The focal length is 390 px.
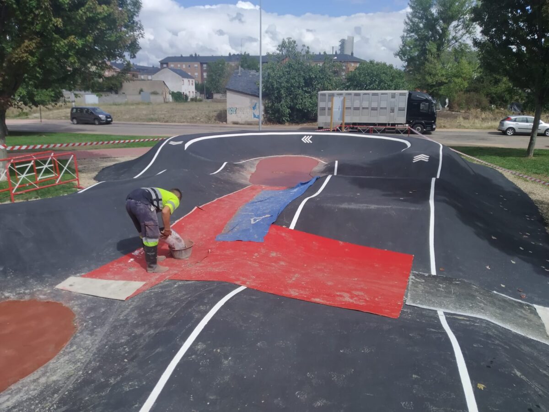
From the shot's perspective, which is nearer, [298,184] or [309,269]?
[309,269]

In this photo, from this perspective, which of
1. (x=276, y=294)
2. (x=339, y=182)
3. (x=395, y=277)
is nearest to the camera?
(x=276, y=294)

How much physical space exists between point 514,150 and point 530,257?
17.4m

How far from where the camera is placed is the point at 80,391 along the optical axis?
4.04 meters

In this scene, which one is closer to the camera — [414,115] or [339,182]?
[339,182]

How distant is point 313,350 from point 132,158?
17.5 metres

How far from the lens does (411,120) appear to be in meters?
30.8

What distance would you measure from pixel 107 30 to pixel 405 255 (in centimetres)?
1252

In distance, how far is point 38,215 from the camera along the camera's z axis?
7852 mm

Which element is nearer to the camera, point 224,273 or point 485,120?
point 224,273

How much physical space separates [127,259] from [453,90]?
43.9m

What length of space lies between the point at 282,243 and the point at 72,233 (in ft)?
14.1

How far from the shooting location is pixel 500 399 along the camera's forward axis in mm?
3531

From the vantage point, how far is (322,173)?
15664 millimetres

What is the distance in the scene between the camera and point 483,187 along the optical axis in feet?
43.6

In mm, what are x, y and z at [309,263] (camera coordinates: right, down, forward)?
(663, 1096, 7398)

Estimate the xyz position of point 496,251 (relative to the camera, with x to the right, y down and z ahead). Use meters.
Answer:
(4.68, 0.96, 8.25)

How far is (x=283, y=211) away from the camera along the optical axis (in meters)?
9.62

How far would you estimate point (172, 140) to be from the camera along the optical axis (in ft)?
57.7

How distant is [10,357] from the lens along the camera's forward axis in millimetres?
4711

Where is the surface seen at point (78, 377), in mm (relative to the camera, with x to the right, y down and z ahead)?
(-2158, 1890, 4309)

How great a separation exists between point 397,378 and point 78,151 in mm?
22435

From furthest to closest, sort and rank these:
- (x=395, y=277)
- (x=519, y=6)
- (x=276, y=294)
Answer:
(x=519, y=6) → (x=395, y=277) → (x=276, y=294)
